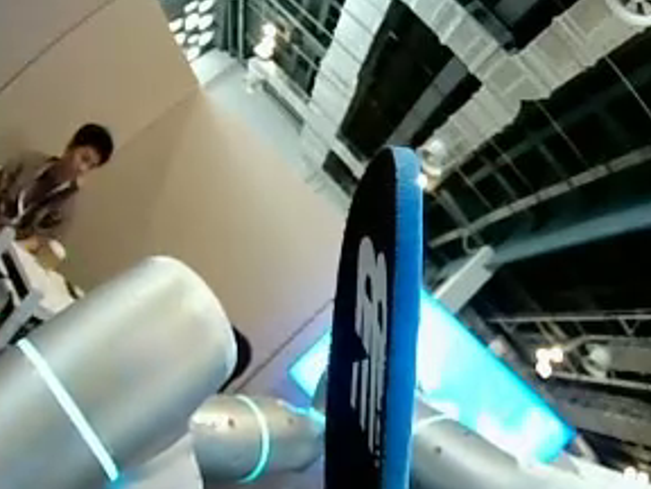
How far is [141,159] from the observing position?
242.9 cm

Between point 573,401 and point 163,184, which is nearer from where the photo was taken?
point 163,184

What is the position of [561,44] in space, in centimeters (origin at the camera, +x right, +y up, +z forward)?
(210.5, 199.2, 385.9)

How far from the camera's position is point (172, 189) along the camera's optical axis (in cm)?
239.4

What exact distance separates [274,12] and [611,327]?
719.4cm

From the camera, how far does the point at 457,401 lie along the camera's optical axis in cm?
171.9

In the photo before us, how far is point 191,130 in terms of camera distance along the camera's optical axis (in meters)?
2.52

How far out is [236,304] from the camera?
2.21 m

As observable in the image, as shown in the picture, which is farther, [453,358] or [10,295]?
[453,358]

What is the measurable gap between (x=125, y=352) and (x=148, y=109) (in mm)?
2522

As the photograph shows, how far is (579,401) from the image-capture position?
276.62 inches

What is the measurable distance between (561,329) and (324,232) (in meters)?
6.20

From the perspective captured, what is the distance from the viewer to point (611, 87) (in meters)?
4.23

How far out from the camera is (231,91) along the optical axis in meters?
8.49

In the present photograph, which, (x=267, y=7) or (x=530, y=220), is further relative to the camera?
(x=267, y=7)

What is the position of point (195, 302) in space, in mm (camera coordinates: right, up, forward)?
(-77, -32, 274)

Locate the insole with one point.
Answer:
(376, 342)

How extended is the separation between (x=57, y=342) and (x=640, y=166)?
224.19 inches
